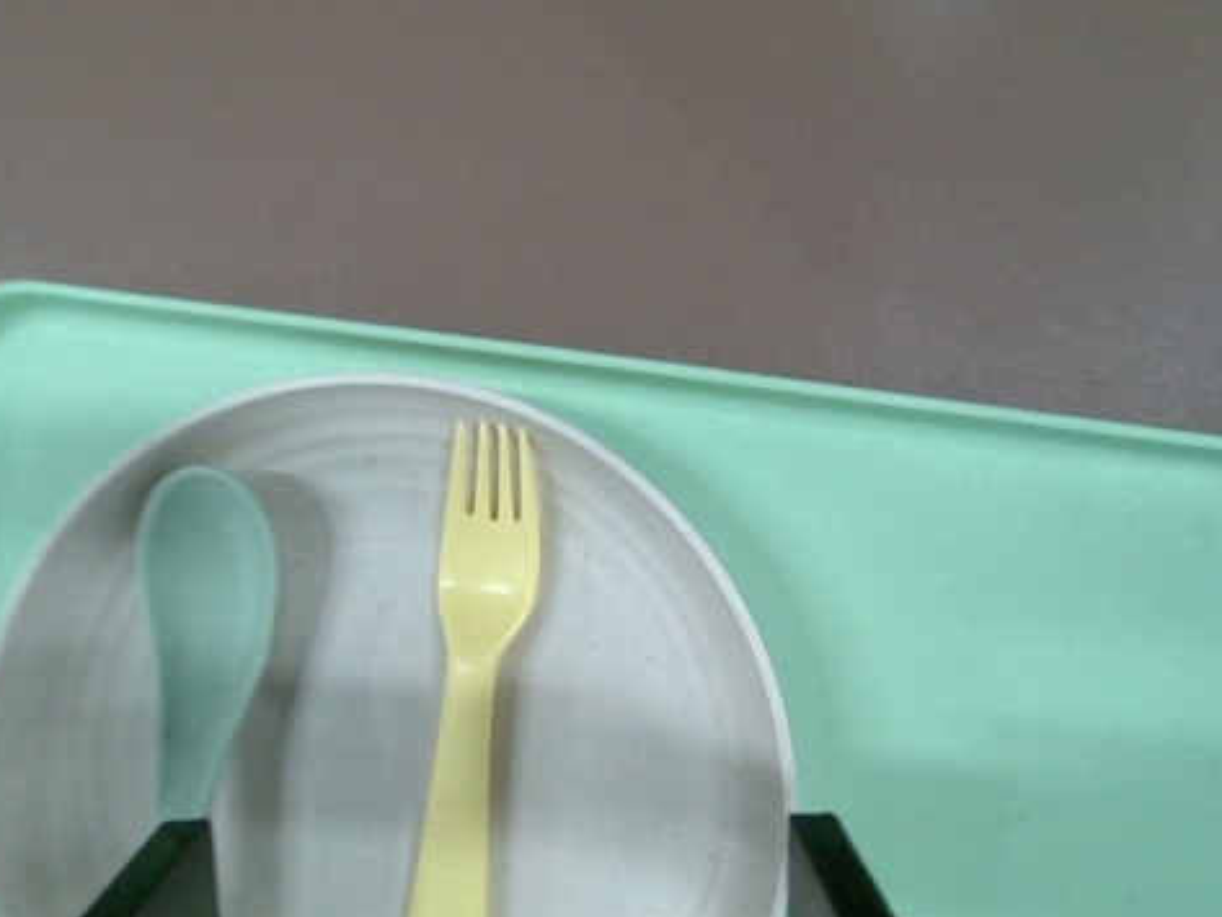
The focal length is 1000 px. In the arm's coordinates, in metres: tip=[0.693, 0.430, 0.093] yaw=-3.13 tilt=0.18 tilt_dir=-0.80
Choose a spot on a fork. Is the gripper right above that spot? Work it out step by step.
Fork: at (474, 732)
Spot straight below the gripper: (567, 717)
Error right in the image: about -0.022 m
Error up in the image: about -0.002 m
Image right, in the arm's axes = (cos(yaw), sin(yaw)) = (cos(-3.13), sin(-3.13)) = (-1.000, -0.012)
Image up, in the arm's axes = (-sin(yaw), cos(yaw)) = (0.012, -1.000)
Move = error right * image right + error up * image up = -0.022 * (-1.000, -0.012) + (-0.002) * (0.012, -1.000) = (0.022, 0.002) m
Target = tip + move = (0.693, 0.430) + (0.022, 0.002) = (0.715, 0.432) m
Distance to move = sqrt(0.022^2 + 0.002^2) = 0.022 m
Lined up (within 0.02 m)? 0.022 >= 0.02, so no
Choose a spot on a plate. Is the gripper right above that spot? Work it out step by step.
Plate: at (639, 678)
Spot straight below the gripper: (567, 717)
Error right in the image: about 0.018 m
Error up in the image: about 0.011 m
Image right, in the arm's axes = (cos(yaw), sin(yaw)) = (cos(-3.13), sin(-3.13)) = (-1.000, -0.012)
Image up, in the arm's axes = (-sin(yaw), cos(yaw)) = (0.012, -1.000)
Move = error right * image right + error up * image up = 0.018 * (-1.000, -0.012) + 0.011 * (0.012, -1.000) = (-0.018, -0.011) m
Target = tip + move = (0.693, 0.430) + (-0.018, -0.011) = (0.675, 0.419) m
Distance to move = sqrt((-0.018)^2 + (-0.011)^2) = 0.021 m
Lined up (within 0.02 m)? 0.021 >= 0.02, so no
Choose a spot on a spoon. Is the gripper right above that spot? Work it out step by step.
Spoon: at (207, 600)
Spot straight below the gripper: (567, 717)
Error right in the image: about -0.091 m
Error up in the image: about 0.030 m
Image right, in the arm's axes = (cos(yaw), sin(yaw)) = (cos(-3.13), sin(-3.13)) = (-1.000, -0.012)
Image up, in the arm's axes = (-sin(yaw), cos(yaw)) = (0.012, -1.000)
Move = error right * image right + error up * image up = -0.091 * (-1.000, -0.012) + 0.030 * (0.012, -1.000) = (0.091, -0.029) m
Target = tip + move = (0.693, 0.430) + (0.091, -0.029) = (0.784, 0.401) m
Distance to move = sqrt(0.091^2 + (-0.029)^2) = 0.096 m
Lined up (within 0.02 m)? 0.096 >= 0.02, so no
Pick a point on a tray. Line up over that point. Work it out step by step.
Tray: at (1081, 626)
Spot straight below the gripper: (567, 717)
Error right in the image: about 0.125 m
Error up in the image: about 0.023 m
Image right, in the arm's axes = (cos(yaw), sin(yaw)) = (cos(-3.13), sin(-3.13)) = (-1.000, -0.012)
Image up, in the arm's axes = (-sin(yaw), cos(yaw)) = (0.012, -1.000)
Move = error right * image right + error up * image up = 0.125 * (-1.000, -0.012) + 0.023 * (0.012, -1.000) = (-0.125, -0.025) m
Target = tip + move = (0.693, 0.430) + (-0.125, -0.025) = (0.568, 0.405) m
Distance to move = sqrt((-0.125)^2 + (-0.025)^2) = 0.127 m
Lined up before the move (within 0.02 m)? 0.127 >= 0.02, so no
